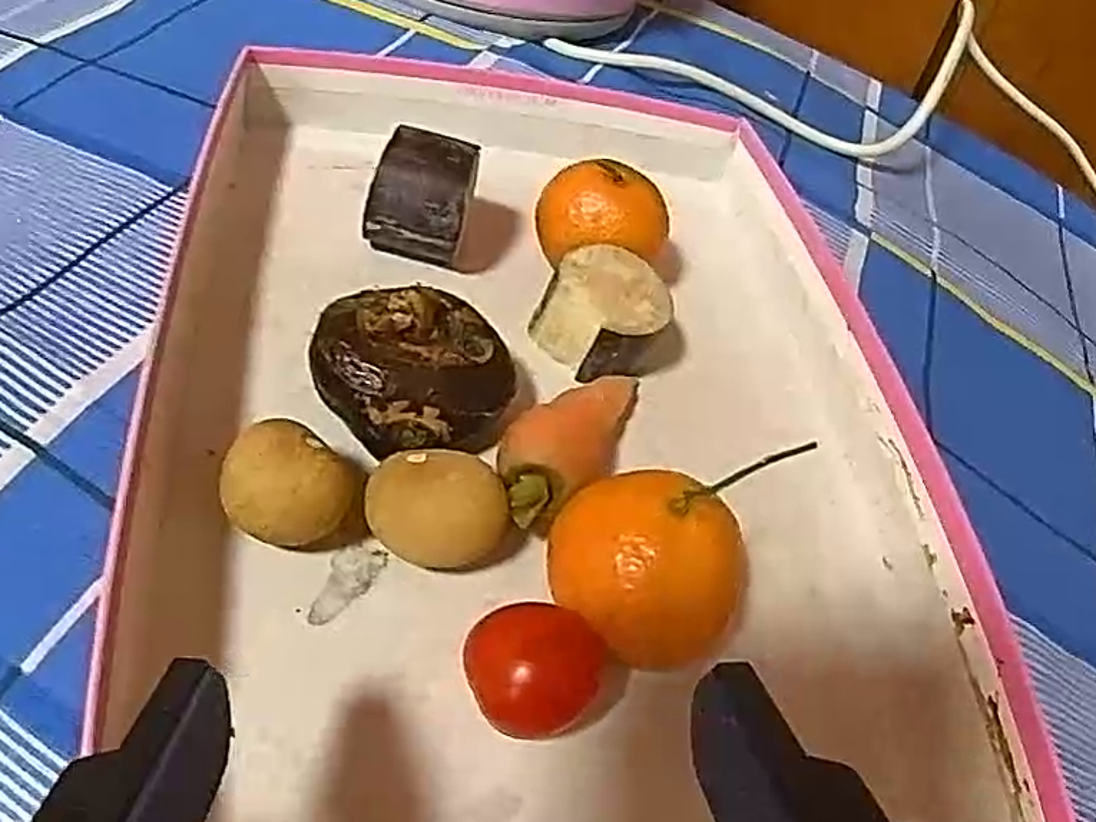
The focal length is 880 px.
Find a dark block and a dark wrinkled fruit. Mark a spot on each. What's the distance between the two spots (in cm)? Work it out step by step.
Dark block: pixel (423, 191), depth ≈ 23.5 cm
Dark wrinkled fruit: pixel (416, 370), depth ≈ 19.3 cm
Gap in the image plane ≈ 5.3 cm
Depth gap = 23.5 - 19.3 = 4.2 cm
Straight-line distance = √(gap in the image plane² + depth gap²) = √(5.3² + 4.2²) = 6.8 cm
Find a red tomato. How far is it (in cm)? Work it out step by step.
Pixel: (537, 670)
Opposite edges: (484, 619), (583, 718)
Size in pixels = √((583 - 484)² + (718 - 619)²) = 140 px
Physical size ≈ 2.6 cm
Distance from the camera = focal length × physical size / size in pixels = 880 × 2.6 / 140 = 16.3 cm
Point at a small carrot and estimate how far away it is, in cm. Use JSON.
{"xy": [569, 434], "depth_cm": 19.8}
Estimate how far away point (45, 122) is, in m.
0.28
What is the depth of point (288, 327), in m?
0.23
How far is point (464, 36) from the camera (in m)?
0.37
